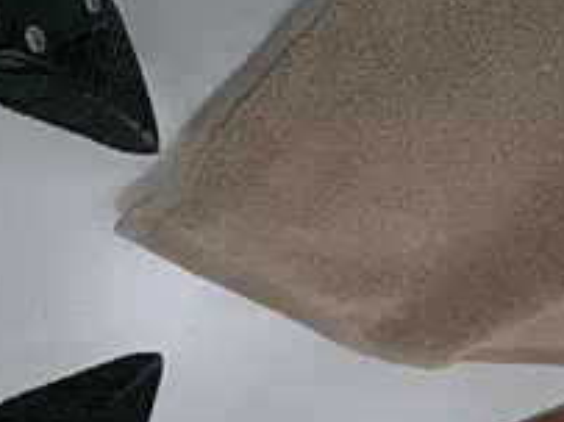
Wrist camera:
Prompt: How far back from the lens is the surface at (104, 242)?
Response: about 249 mm

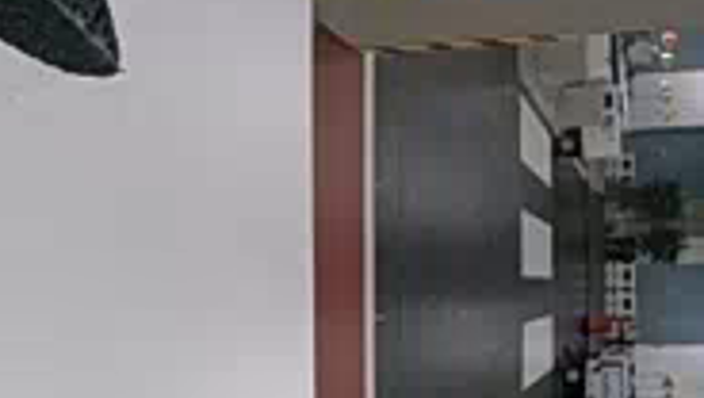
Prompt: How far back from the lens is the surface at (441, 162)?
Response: about 4273 mm

